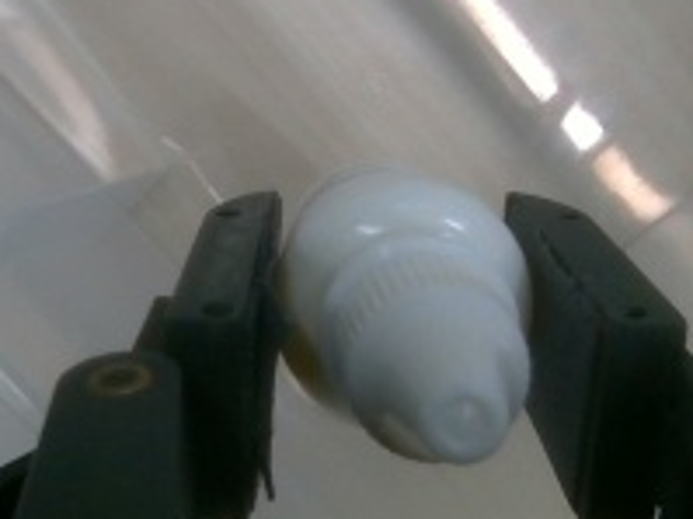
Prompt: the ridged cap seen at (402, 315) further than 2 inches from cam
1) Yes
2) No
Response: 1

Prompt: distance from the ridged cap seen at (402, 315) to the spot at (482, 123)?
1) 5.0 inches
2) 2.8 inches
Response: 1

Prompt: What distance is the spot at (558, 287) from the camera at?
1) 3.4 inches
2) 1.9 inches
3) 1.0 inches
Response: 1

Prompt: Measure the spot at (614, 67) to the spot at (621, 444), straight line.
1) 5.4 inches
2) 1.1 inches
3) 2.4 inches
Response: 1

